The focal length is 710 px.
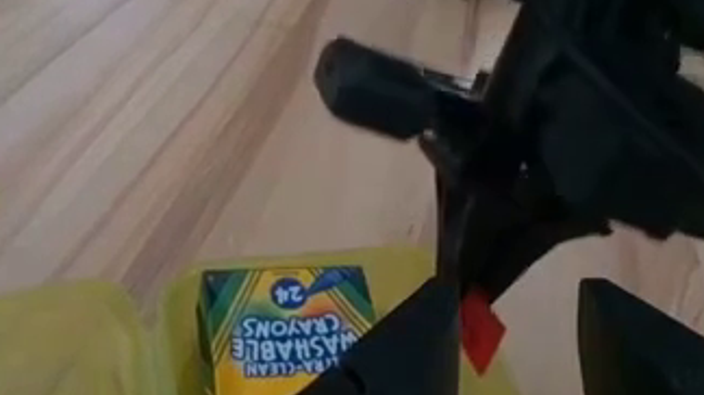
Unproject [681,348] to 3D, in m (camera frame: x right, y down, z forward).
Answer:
(0.037, 0.017, 0.075)

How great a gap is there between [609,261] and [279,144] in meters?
0.220

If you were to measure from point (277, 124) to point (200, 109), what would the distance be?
0.155 ft

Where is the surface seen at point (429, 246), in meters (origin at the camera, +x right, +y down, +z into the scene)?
(0.045, 0.028, 0.405)

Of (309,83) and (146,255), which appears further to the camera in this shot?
(309,83)

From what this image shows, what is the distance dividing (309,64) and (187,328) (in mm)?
261

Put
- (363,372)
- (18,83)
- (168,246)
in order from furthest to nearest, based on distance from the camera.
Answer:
(18,83), (168,246), (363,372)

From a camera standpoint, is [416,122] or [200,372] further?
[200,372]

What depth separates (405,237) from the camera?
407 millimetres

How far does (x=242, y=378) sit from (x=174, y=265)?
0.100 metres

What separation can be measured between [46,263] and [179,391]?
0.098 m

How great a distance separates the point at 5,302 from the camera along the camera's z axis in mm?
328

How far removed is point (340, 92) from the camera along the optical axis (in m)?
0.236

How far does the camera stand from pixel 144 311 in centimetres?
33.7

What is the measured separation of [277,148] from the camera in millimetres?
448

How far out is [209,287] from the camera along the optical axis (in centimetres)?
30.5

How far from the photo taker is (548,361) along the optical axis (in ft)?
1.166

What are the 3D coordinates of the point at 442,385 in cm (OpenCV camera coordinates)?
(1.0, 2.1, 7.8)

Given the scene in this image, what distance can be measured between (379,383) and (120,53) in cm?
46.3

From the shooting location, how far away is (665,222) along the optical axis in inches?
8.55

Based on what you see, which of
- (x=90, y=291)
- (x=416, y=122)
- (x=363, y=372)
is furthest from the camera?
(x=90, y=291)

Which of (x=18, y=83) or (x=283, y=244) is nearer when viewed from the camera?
(x=283, y=244)

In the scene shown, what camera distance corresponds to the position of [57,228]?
366 millimetres
